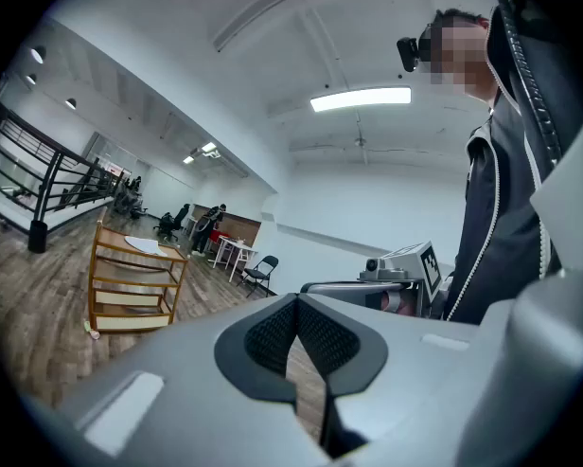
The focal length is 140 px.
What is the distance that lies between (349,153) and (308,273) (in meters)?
2.403

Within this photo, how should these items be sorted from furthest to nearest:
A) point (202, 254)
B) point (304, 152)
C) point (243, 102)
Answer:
point (202, 254) > point (304, 152) > point (243, 102)

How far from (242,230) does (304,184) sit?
82.12 inches

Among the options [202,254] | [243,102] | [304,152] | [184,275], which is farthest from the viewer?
[202,254]

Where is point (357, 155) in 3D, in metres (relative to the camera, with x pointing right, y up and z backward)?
(1.264, 1.481, -2.354)

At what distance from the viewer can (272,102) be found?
6.616 ft

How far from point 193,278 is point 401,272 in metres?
2.742

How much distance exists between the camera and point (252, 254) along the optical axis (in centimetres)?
303.9

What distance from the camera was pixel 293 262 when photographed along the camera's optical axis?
106.65 inches

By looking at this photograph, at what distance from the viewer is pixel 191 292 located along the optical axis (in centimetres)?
167.1

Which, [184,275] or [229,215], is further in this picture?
[229,215]

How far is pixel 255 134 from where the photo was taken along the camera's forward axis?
86.58 inches

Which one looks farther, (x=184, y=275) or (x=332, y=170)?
(x=332, y=170)

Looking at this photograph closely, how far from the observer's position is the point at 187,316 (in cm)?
119.5

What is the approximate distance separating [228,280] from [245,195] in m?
2.526

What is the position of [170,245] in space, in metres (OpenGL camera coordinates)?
(-3.036, -0.350, -2.981)

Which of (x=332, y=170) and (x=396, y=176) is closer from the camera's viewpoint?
(x=396, y=176)

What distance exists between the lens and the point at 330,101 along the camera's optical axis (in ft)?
4.275

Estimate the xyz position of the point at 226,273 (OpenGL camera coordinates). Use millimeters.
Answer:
(-1460, -910, -3024)

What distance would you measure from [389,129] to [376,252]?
1.992 metres

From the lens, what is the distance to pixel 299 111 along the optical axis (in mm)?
2015

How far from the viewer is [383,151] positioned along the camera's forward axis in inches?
76.96

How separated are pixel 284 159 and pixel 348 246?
2.284 metres
